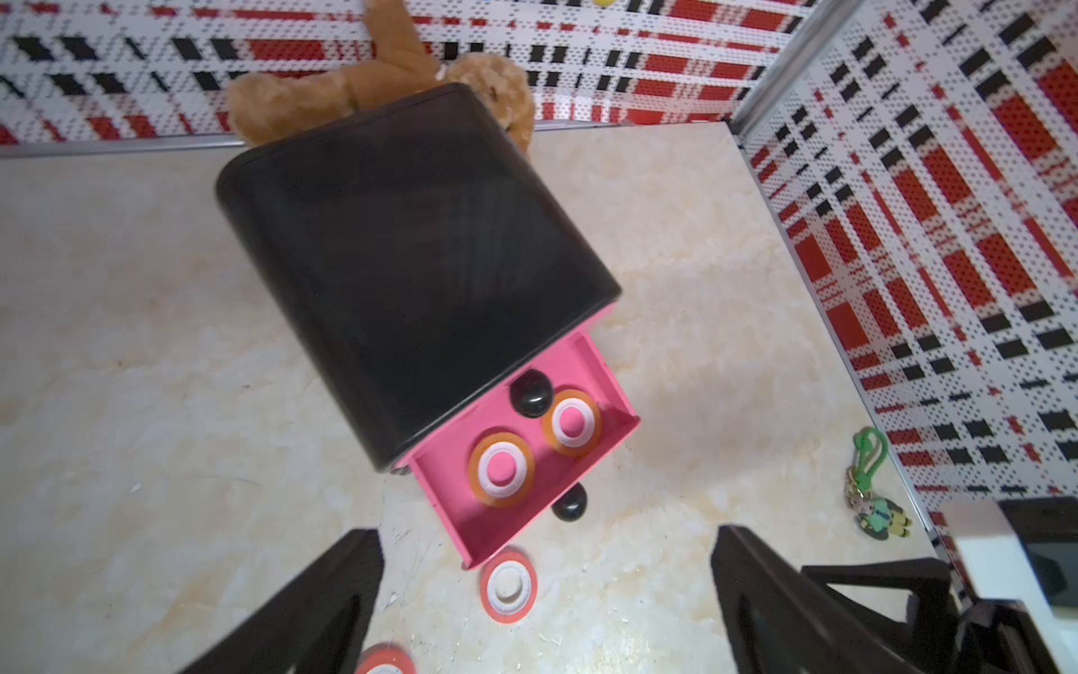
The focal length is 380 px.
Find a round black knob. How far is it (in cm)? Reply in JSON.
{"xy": [533, 389], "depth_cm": 24.3}
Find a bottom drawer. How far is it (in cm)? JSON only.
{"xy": [480, 525], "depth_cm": 28.4}
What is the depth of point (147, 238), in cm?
36.3
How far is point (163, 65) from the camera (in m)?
0.367
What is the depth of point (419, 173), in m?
0.245
